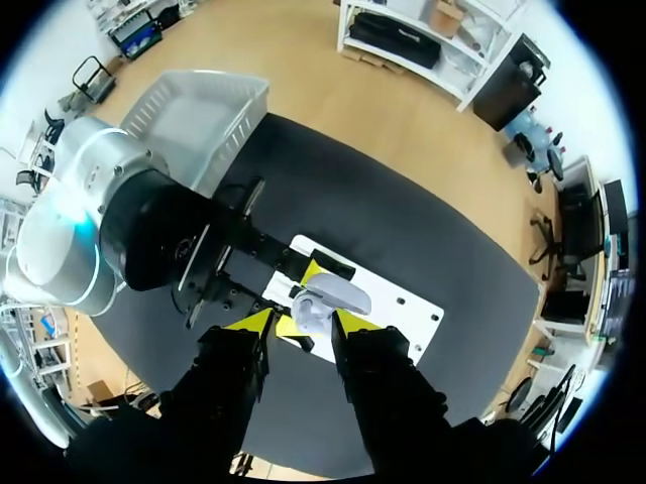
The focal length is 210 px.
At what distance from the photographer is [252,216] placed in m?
0.344

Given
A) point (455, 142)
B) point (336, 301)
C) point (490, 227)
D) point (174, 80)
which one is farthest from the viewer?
point (455, 142)

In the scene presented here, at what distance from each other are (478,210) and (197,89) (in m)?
1.605

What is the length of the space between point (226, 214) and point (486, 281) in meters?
0.471

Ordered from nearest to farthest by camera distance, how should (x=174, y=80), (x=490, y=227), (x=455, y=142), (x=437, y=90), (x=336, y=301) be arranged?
(x=336, y=301), (x=174, y=80), (x=490, y=227), (x=455, y=142), (x=437, y=90)

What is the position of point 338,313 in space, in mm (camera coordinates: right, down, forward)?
(14, 40, 105)

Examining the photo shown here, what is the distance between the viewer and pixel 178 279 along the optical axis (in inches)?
5.29

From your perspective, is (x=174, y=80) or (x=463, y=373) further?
(x=174, y=80)

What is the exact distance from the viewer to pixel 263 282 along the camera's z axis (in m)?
0.327

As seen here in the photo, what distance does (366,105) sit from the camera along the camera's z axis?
4.015 ft

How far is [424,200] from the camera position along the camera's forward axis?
0.349 metres

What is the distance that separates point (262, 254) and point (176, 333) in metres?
0.314

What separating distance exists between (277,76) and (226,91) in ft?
4.226

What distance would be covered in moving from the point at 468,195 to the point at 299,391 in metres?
1.466

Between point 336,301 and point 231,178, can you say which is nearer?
point 336,301

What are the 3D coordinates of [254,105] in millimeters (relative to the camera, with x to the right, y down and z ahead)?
(-96, -223, 309)

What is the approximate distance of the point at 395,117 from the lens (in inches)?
47.72

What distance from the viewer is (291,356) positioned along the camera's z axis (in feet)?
1.013

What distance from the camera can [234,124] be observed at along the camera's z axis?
0.284 metres

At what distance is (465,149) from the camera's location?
1.184m

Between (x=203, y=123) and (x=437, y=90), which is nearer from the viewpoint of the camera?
(x=203, y=123)

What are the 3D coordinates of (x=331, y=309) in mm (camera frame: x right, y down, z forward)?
(14, 50, 139)

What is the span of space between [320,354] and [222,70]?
6.661 ft
